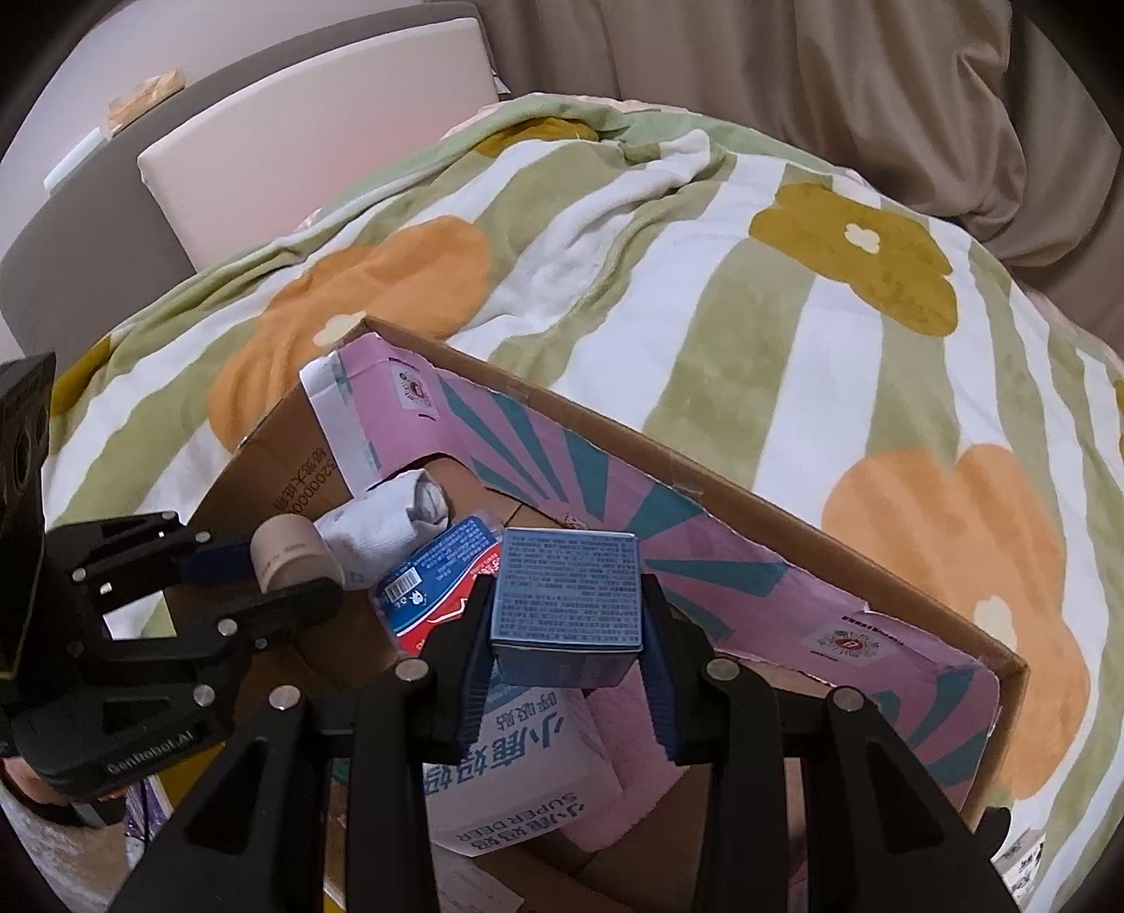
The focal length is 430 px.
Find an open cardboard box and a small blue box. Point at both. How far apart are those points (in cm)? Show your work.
Open cardboard box: at (769, 513), depth: about 10.8 cm
Small blue box: at (566, 590), depth: about 10.5 cm
Gap in the image plane: about 5.9 cm
Depth gap = 10.8 - 10.5 = 0.3 cm
Distance = sqrt(gap in the image plane^2 + depth gap^2) = sqrt(5.9^2 + 0.3^2) = 5.9 cm
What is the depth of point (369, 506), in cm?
20.5
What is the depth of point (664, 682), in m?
0.081
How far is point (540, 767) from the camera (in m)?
0.112
